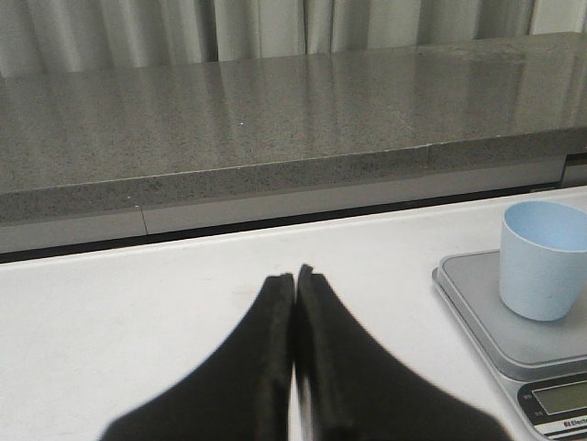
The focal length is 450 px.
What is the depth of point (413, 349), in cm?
41.4
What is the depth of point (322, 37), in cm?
111.5
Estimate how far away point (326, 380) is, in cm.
6.8
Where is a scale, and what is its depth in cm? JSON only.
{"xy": [537, 358], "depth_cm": 35.9}
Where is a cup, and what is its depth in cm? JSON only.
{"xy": [543, 253], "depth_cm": 34.5}
